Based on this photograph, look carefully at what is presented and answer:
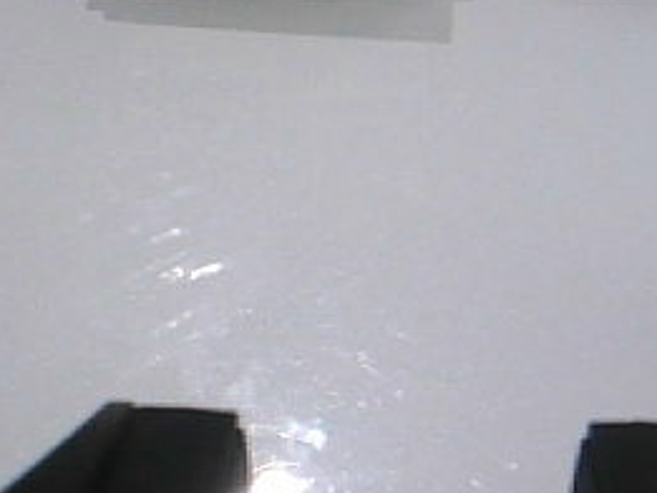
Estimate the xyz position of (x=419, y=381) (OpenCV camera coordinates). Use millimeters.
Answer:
(30, 44, 405)

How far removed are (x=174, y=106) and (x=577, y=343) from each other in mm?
192

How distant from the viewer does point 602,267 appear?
17.00 inches

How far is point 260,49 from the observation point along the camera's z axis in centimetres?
52.0

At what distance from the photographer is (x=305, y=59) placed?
1.690ft

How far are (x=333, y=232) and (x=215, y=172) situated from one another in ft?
0.183

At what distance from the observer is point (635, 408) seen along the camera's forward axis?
1.289 feet

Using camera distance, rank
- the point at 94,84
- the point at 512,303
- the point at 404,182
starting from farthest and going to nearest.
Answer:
the point at 94,84, the point at 404,182, the point at 512,303

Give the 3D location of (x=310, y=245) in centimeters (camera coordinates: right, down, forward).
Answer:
(-0.6, 0.0, 44.6)

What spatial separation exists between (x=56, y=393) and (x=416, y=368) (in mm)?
117

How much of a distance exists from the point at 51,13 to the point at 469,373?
0.257 metres

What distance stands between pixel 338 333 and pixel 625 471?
0.317 m

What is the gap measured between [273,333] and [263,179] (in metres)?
0.073

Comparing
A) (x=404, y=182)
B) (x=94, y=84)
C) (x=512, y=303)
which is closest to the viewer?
(x=512, y=303)

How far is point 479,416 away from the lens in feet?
1.292

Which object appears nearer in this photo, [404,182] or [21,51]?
[404,182]

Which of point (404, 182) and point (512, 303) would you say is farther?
point (404, 182)

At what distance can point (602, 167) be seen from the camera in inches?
18.32

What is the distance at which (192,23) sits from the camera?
53.3cm

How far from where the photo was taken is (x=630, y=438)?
0.108 meters

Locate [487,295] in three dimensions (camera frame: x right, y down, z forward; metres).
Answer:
(0.055, 0.017, 0.427)

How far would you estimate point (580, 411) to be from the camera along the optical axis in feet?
1.290
